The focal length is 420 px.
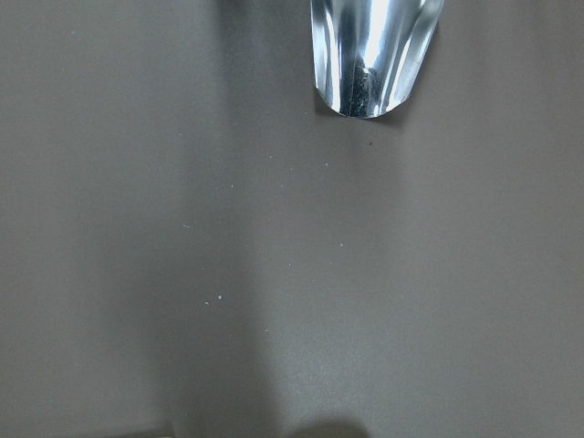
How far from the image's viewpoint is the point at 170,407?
328mm

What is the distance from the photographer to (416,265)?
32.6cm

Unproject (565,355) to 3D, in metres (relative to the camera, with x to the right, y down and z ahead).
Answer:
(0.210, 0.107, 0.325)

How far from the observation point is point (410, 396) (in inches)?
12.85

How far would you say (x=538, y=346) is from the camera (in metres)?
0.33

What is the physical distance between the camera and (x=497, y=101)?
32.4 cm

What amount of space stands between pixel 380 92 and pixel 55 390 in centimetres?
33.7

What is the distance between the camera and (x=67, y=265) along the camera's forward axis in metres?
0.33

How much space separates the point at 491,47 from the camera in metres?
0.32

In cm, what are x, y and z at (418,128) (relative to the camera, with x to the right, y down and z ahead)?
(9.6, -6.9, 32.5)

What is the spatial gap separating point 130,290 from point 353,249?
6.91 inches

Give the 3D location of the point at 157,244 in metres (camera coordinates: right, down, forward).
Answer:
(-0.105, 0.020, 0.327)

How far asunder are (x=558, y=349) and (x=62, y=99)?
43.0 cm

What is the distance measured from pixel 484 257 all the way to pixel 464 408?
118mm

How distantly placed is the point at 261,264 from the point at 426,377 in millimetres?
155

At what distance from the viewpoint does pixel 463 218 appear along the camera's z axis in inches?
12.79

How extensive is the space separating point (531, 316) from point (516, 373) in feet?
0.15

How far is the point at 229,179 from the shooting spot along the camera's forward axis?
0.33 metres
